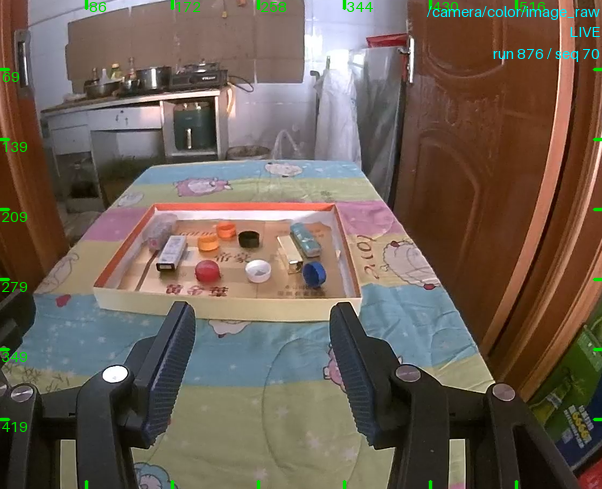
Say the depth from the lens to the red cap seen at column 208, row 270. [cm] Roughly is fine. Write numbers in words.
thirty-nine centimetres
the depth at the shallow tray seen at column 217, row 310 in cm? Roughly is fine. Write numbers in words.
thirty-three centimetres
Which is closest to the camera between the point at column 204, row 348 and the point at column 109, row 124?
the point at column 204, row 348
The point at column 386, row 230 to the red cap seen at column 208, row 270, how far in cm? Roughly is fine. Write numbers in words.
twenty-nine centimetres
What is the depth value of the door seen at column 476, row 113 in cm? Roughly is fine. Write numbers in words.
sixty-eight centimetres
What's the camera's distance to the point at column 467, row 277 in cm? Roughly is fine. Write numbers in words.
seventy-seven centimetres
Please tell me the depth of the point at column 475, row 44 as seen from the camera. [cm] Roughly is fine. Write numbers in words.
sixty-one centimetres
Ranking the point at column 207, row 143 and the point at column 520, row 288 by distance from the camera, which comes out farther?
the point at column 207, row 143
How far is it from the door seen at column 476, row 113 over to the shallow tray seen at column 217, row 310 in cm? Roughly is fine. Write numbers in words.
seventy-three centimetres
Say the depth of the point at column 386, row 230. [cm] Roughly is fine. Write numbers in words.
fifty-three centimetres
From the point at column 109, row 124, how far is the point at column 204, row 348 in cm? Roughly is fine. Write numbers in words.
one hundred eighty-five centimetres
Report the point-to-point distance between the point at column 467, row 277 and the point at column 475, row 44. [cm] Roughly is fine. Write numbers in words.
fifty-eight centimetres
